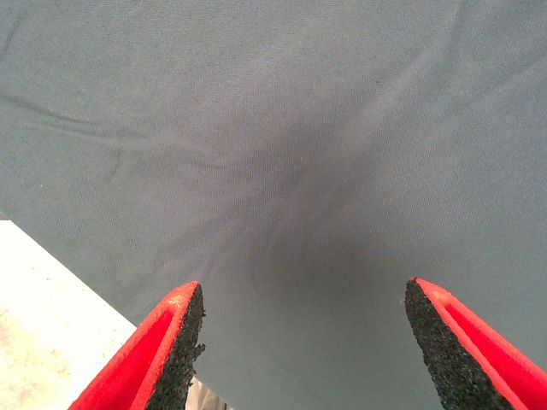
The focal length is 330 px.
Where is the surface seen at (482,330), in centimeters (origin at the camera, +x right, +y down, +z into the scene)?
(4.7, 2.7, 7.4)

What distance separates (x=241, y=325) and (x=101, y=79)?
0.185 metres

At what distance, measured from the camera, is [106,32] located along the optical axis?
0.162 meters

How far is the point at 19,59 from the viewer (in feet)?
0.553

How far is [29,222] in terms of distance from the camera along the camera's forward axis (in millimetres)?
210

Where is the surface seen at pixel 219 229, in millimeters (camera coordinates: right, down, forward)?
(-36, 12, 211)

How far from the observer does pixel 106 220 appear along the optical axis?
20.9cm

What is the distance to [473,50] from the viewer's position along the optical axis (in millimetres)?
164

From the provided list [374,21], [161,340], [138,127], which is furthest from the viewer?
[138,127]

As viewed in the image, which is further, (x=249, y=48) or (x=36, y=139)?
(x=36, y=139)

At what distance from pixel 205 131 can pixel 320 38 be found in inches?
3.05

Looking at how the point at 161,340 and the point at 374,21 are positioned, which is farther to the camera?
the point at 374,21

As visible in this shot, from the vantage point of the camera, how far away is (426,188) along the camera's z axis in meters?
0.197

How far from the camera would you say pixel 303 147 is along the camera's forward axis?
0.187 metres

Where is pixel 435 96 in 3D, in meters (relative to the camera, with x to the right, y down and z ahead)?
(0.086, -0.061, 0.174)

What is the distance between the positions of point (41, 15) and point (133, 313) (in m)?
0.191

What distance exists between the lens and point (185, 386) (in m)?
0.081

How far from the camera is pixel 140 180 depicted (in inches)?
7.77

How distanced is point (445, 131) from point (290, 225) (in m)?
0.104

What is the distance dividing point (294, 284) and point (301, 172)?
3.22 inches

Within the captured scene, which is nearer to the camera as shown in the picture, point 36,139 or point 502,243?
point 36,139

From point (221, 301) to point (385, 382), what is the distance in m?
0.155

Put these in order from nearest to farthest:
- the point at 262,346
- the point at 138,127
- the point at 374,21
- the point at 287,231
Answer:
the point at 374,21, the point at 138,127, the point at 287,231, the point at 262,346
